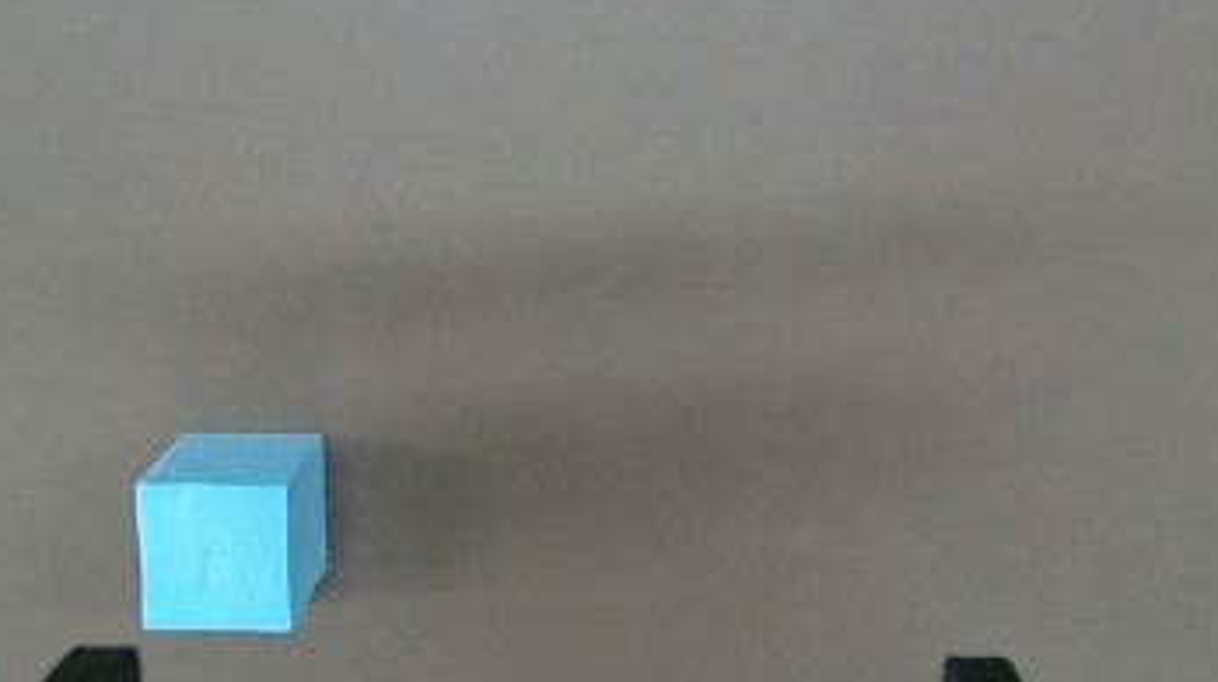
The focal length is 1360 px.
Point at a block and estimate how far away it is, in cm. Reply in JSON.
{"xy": [232, 533], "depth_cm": 52.1}
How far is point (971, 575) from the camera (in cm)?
59.3
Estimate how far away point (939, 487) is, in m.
0.586
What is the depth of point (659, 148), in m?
0.559
